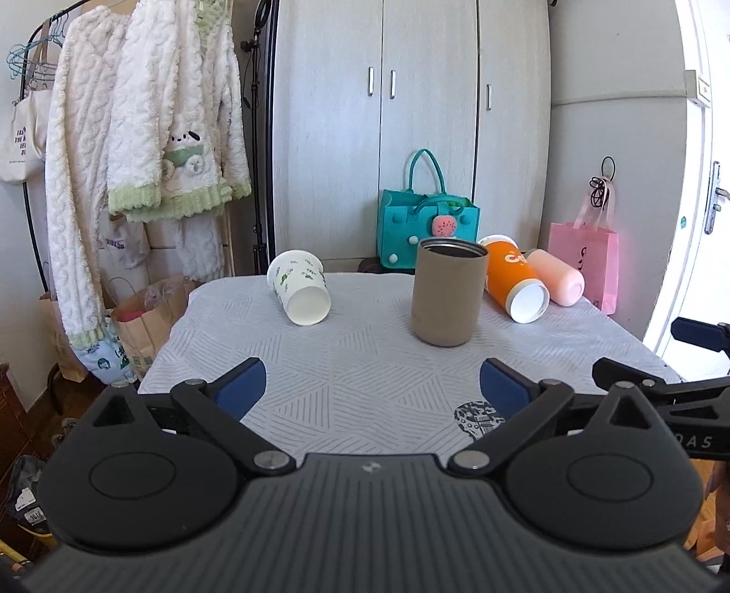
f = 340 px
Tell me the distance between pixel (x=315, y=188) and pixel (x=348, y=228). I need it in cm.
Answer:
17.6 cm
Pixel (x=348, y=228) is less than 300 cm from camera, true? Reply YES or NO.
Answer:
YES
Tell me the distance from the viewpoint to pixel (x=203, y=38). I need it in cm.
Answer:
61.6 cm
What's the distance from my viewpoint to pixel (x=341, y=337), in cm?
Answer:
36.5 cm
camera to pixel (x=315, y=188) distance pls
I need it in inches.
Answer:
41.2 in
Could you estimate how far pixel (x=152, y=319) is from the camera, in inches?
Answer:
33.2 in
